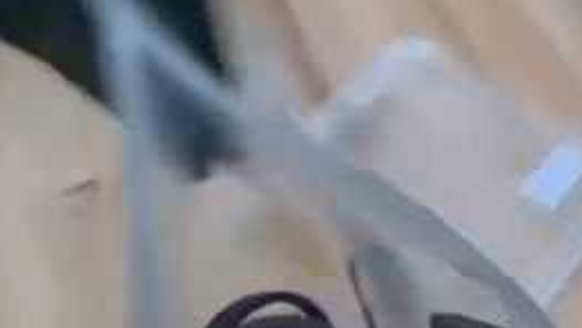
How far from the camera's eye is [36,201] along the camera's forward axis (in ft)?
1.27

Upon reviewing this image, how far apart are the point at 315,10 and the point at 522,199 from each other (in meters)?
0.18

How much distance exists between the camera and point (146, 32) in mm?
96

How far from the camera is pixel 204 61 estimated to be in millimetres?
101

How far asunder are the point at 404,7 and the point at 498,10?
0.06m

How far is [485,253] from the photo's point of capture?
1.103ft

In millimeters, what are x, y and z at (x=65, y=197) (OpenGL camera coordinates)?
(-120, -18, -387)

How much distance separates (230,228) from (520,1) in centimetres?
22.2

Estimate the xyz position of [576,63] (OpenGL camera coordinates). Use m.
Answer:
(0.158, 0.055, -0.400)

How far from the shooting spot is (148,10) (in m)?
0.10

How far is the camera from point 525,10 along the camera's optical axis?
16.85 inches

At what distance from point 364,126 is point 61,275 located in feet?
0.57

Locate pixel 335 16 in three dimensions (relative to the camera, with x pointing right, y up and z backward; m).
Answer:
(0.027, 0.088, -0.443)

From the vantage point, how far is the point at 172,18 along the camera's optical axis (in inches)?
3.99

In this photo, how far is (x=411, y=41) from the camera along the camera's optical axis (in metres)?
0.42

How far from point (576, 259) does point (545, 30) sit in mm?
149

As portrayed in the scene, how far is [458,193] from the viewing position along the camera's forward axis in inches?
14.11
